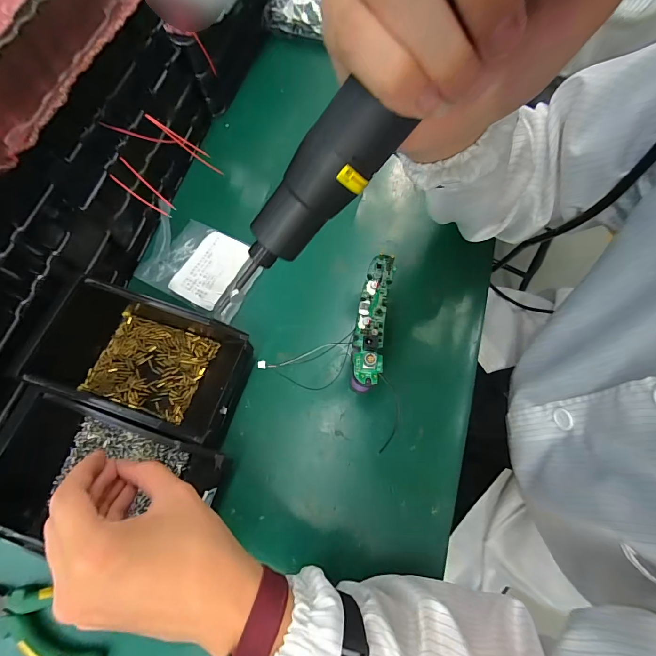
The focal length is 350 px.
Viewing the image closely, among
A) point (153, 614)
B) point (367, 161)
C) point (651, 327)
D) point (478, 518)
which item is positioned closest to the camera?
point (367, 161)

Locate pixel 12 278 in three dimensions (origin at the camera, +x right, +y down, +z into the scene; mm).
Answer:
(-258, -40, 289)

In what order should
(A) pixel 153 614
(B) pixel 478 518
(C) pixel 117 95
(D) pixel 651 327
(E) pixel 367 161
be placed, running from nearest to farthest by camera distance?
(E) pixel 367 161
(A) pixel 153 614
(D) pixel 651 327
(C) pixel 117 95
(B) pixel 478 518

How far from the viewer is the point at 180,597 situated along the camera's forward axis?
0.653 ft

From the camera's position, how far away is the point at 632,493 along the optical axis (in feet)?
0.824

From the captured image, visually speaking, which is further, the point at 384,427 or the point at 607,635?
the point at 384,427

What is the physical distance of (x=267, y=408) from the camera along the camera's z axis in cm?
35.8

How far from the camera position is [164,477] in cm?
25.1

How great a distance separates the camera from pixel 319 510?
32.5cm

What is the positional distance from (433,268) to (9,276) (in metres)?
0.405

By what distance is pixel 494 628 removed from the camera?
0.842 feet

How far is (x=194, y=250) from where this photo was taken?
0.413 m

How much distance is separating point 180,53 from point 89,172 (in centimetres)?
19.6

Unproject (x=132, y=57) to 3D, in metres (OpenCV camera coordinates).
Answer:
(-0.197, -0.273, 0.356)

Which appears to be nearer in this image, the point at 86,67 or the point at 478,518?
the point at 86,67

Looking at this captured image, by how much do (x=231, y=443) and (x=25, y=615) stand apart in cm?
20.8

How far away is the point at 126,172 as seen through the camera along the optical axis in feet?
1.211

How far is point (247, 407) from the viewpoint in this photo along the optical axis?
35.7cm

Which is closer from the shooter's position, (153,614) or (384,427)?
(153,614)

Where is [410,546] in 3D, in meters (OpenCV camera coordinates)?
(0.071, 0.189, 0.304)

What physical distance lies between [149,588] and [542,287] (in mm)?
638

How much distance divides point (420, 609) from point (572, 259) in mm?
540

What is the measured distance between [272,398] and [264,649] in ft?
0.643
